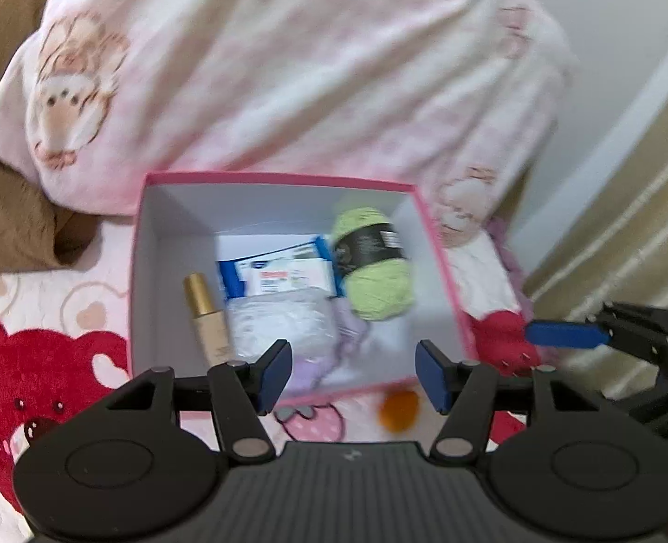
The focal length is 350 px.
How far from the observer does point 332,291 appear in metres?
0.364

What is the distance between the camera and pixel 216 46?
232mm

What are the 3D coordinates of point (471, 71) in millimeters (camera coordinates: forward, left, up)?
(308, -147, 216)

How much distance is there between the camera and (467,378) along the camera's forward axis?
0.098 metres

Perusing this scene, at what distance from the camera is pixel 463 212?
44.2 cm

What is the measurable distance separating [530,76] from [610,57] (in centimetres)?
43.4

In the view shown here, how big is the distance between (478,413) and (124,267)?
0.368m

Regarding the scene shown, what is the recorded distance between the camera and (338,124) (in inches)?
12.99

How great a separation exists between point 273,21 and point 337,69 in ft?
0.250

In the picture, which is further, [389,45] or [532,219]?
[532,219]

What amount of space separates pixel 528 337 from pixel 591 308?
63.1 cm

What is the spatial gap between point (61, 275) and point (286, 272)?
0.839ft

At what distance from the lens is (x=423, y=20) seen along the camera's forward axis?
259mm

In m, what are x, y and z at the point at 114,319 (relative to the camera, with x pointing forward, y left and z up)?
(0.299, 0.223, -0.049)

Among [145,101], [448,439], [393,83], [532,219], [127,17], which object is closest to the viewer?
[448,439]

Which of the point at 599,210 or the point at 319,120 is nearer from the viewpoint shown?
the point at 319,120

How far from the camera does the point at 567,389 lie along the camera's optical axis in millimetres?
75

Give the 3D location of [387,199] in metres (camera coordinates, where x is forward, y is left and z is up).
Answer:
(0.383, -0.060, 0.081)

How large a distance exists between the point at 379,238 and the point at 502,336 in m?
0.247

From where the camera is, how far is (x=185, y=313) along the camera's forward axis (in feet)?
1.085

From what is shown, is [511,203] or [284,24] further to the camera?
[511,203]

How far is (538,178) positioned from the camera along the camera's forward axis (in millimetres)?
775

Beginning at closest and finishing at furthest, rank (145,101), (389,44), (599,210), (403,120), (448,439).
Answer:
(448,439), (145,101), (389,44), (403,120), (599,210)
